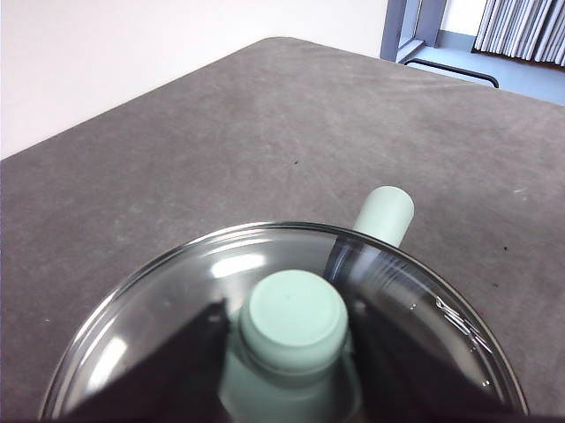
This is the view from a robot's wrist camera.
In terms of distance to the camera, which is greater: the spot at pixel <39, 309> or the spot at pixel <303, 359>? the spot at pixel <39, 309>
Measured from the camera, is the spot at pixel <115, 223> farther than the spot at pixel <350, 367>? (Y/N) Y
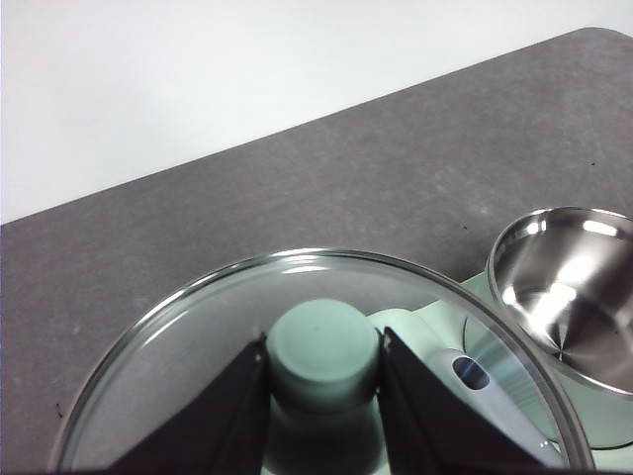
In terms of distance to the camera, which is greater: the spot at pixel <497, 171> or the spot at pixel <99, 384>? the spot at pixel <497, 171>
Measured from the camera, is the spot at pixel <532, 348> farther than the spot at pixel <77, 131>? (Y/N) N
